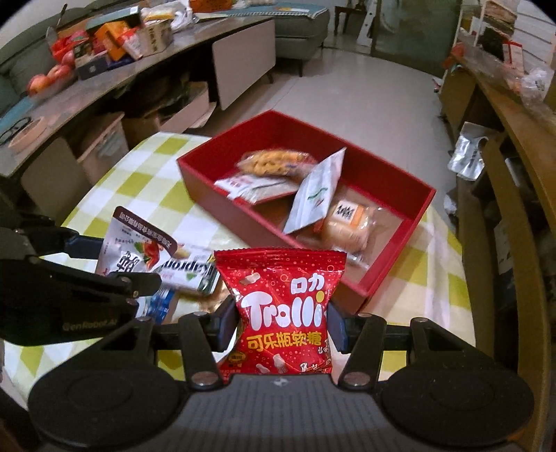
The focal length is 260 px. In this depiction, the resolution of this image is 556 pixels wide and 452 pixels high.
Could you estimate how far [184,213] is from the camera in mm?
344

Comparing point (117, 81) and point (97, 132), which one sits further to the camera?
point (97, 132)

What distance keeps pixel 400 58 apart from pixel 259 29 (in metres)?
1.583

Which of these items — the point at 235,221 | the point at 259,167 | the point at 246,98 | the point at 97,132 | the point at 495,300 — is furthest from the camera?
the point at 246,98

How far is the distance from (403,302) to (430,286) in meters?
0.047

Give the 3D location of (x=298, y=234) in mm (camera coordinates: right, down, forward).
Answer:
(21, -7, 297)

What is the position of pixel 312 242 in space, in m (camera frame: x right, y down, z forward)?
(0.036, 0.002, 0.292)

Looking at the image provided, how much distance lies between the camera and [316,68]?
1.388 meters

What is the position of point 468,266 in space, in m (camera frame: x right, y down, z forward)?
(0.404, 0.054, 0.447)

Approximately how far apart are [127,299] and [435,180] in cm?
95.0

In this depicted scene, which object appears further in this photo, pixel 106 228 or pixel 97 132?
pixel 97 132

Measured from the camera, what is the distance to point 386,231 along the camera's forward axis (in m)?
0.321

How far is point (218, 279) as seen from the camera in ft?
0.878

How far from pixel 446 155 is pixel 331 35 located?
233.3 centimetres

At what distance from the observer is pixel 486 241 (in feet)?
1.589

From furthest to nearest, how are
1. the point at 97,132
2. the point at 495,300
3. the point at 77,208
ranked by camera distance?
1. the point at 97,132
2. the point at 495,300
3. the point at 77,208

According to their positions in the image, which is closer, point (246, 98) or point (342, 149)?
point (342, 149)

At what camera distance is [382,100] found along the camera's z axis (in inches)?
44.70

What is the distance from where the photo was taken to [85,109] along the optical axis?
33.0cm

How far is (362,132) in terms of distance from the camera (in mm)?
934

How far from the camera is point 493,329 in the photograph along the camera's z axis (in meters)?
0.360

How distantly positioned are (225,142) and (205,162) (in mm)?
42

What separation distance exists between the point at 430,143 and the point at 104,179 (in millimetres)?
1152
